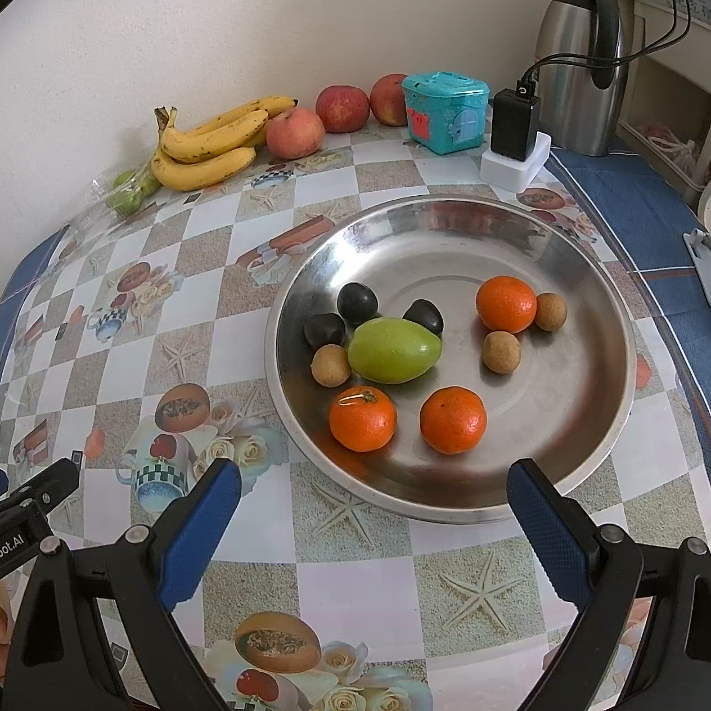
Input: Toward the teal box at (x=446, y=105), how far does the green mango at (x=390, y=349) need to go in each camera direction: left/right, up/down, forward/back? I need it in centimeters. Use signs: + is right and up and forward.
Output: [6.7, 26.1, 8.5]
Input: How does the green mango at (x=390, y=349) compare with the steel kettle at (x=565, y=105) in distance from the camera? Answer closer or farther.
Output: closer
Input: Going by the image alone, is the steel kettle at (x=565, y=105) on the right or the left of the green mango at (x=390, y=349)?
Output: right
